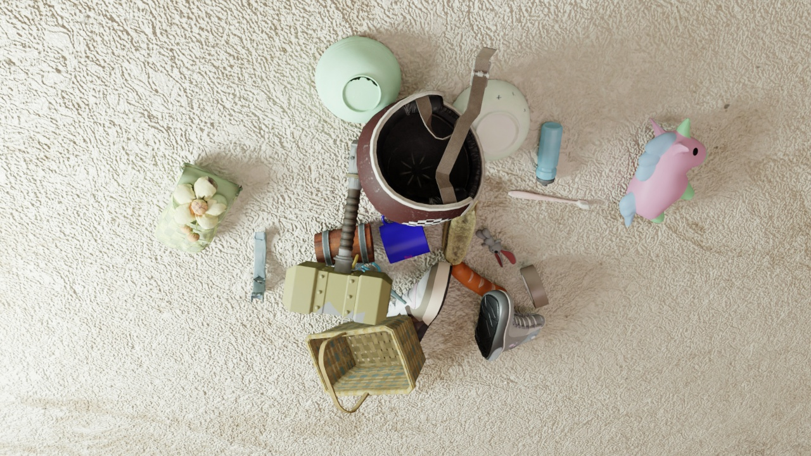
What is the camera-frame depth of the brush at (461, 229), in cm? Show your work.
Edges: (476, 201), (451, 264)
True size across the line of sight ≈ 13.9 cm
Size in the image = √((476 - 451)² + (264 - 201)²) = 68 px
Focal length ≈ 580 px
Depth = focal length × true size / size in the image = 580 × 13.9 / 68 = 118.6 cm
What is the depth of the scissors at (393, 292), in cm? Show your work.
Edges: (355, 264), (406, 302)
True size across the line of sight ≈ 13.2 cm
Size in the image = √((406 - 355)² + (302 - 264)²) = 64 px
Depth = focal length × true size / size in the image = 580 × 13.2 / 64 = 119.6 cm
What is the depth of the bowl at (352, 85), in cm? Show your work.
Edges: (358, 35), (358, 123)
True size across the line of sight ≈ 15.0 cm
Size in the image = 123 - 35 = 88 px
Depth = focal length × true size / size in the image = 580 × 15.0 / 88 = 98.9 cm
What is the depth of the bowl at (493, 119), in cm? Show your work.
Edges: (467, 87), (508, 156)
True size across the line of sight ≈ 14.7 cm
Size in the image = √((508 - 467)² + (156 - 87)²) = 80 px
Depth = focal length × true size / size in the image = 580 × 14.7 / 80 = 106.6 cm
